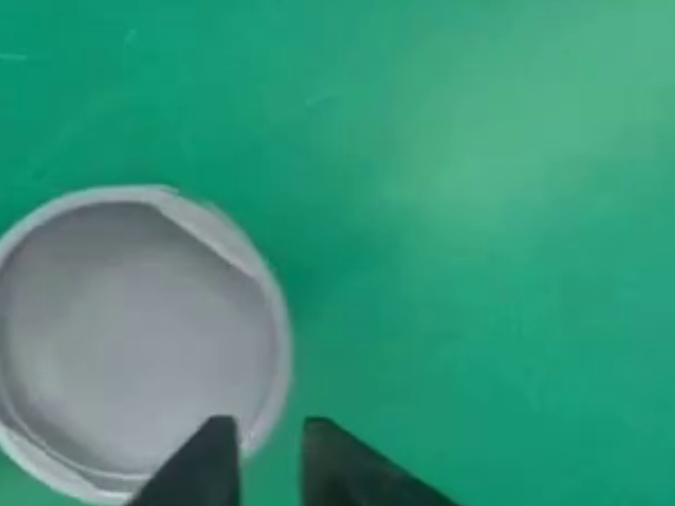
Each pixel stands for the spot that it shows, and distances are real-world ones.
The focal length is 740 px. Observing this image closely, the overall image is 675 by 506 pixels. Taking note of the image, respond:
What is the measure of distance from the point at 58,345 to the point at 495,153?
0.132 meters

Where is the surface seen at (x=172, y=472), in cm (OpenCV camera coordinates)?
(-1.9, 2.5, 8.1)

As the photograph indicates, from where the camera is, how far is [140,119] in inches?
7.81

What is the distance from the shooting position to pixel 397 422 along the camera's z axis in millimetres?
225

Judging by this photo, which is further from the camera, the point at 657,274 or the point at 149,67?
the point at 657,274

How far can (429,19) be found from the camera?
212mm

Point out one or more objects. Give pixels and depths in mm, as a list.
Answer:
- lone can [128,340]: 158 mm

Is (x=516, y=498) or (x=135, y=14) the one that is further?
(x=516, y=498)

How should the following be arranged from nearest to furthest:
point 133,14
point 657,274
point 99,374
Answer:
point 99,374 < point 133,14 < point 657,274

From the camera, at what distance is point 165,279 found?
0.159 metres

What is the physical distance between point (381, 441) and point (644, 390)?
0.081m

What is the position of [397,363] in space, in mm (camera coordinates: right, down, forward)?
(17, 33, 222)

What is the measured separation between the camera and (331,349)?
21.8cm

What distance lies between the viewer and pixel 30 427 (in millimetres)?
150

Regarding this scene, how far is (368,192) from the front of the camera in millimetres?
214

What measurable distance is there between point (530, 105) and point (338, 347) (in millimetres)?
85

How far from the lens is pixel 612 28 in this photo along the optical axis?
222 mm

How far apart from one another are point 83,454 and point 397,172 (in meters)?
0.115
